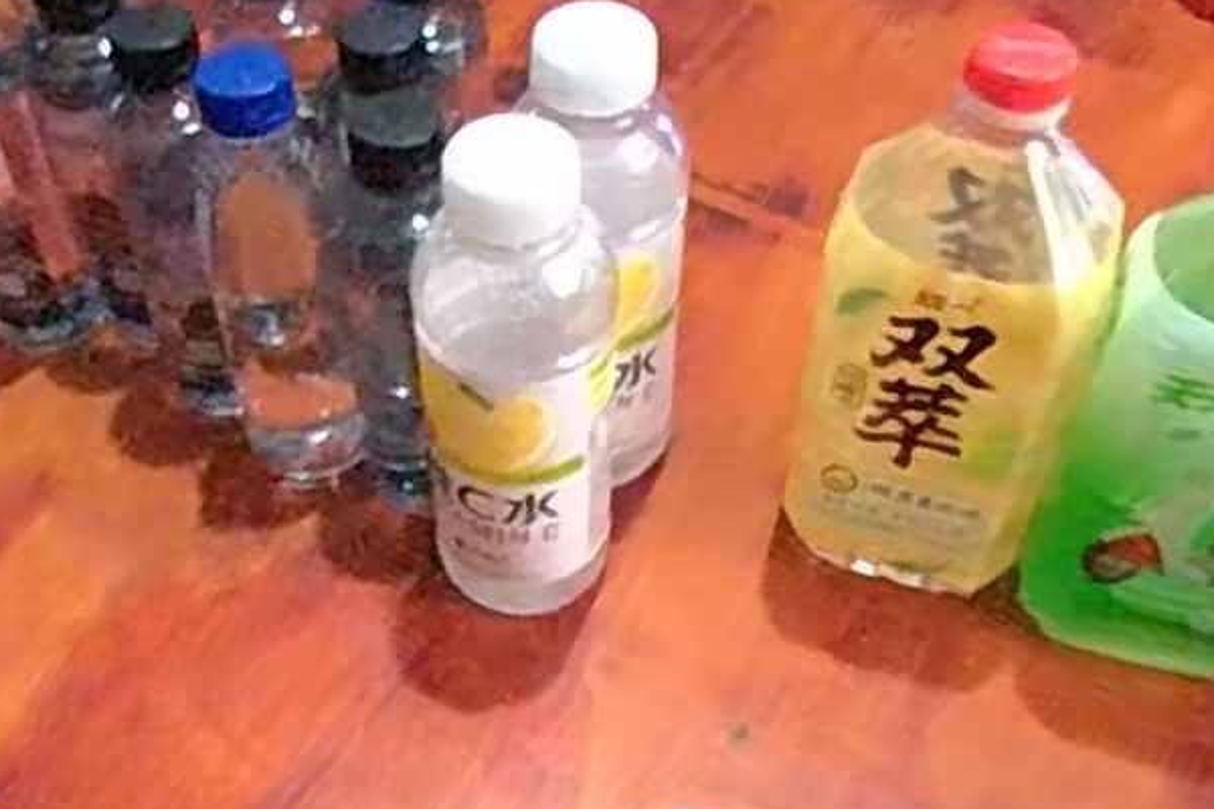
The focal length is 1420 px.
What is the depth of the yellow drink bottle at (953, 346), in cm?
48.8
